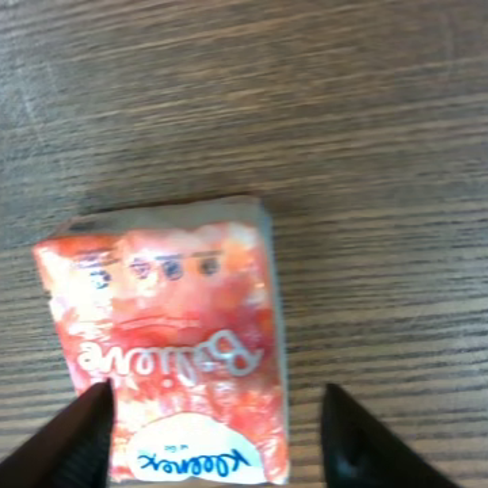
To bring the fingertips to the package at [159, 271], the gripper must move 1 cm left, 3 cm up and 1 cm forward.
